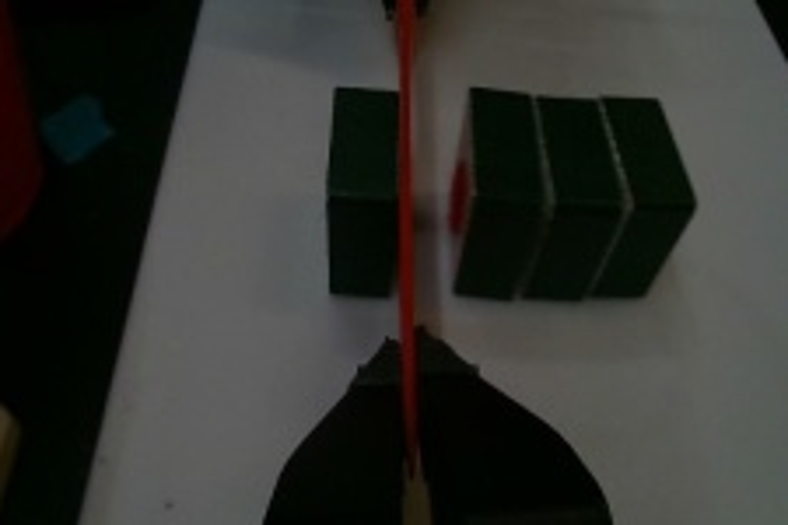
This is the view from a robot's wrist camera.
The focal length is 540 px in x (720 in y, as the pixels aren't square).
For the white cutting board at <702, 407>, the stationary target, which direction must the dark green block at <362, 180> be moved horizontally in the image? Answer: Right
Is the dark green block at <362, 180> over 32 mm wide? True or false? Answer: False
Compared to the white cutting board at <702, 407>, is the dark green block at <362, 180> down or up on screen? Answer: Up
